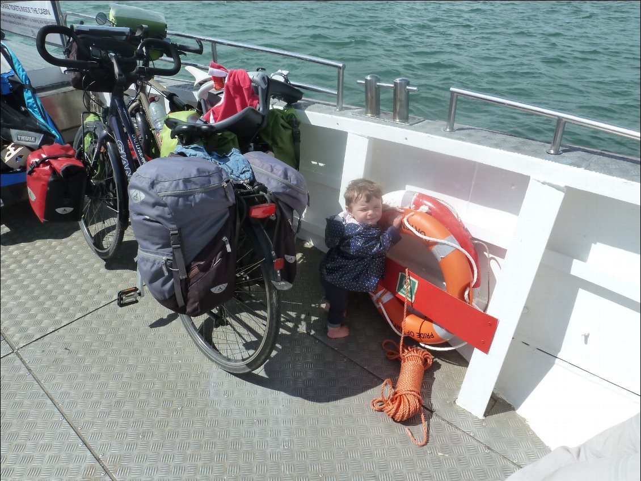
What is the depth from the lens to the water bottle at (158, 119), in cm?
253.9
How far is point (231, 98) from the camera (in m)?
2.350
